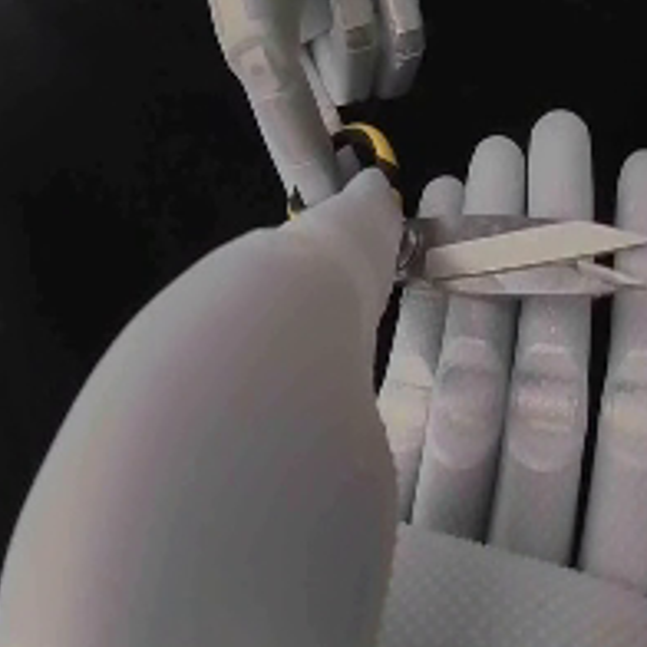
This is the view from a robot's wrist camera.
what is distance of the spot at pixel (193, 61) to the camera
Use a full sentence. The spot at pixel (193, 61) is at a depth of 66.4cm.
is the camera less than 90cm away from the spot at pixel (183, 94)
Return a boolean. True
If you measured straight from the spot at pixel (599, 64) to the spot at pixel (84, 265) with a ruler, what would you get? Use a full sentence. From the spot at pixel (599, 64) to the spot at pixel (84, 265) it is 82.1cm.
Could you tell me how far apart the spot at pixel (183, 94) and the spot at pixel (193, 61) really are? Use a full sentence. A straight line from the spot at pixel (183, 94) to the spot at pixel (193, 61) would be 5.5cm long.
